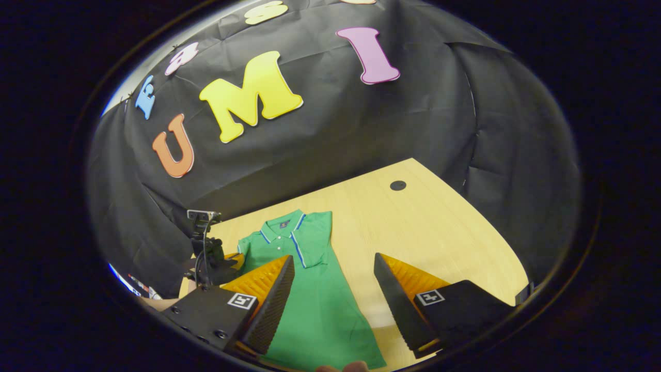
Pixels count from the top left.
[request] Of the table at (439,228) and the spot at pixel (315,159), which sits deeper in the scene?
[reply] the spot at pixel (315,159)
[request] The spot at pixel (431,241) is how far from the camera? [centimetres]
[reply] 31.6 centimeters
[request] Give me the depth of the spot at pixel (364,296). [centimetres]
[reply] 26.5 centimeters
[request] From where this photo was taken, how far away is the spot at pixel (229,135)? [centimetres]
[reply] 50.5 centimeters
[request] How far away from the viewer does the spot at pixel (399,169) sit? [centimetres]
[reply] 59.8 centimeters
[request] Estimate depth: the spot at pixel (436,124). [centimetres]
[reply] 53.6 centimeters
